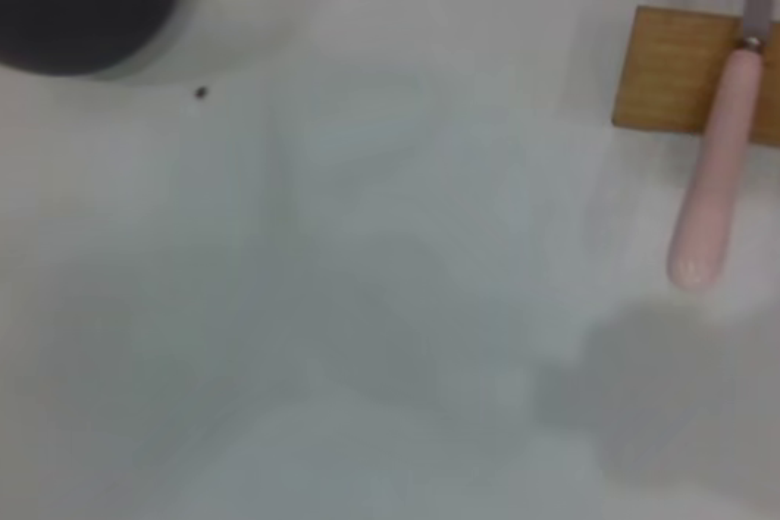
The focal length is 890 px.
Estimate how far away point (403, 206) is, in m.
0.317
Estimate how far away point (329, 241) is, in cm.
32.7
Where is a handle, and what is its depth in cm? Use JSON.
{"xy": [699, 238], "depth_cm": 22.9}
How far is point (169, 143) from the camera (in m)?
0.346
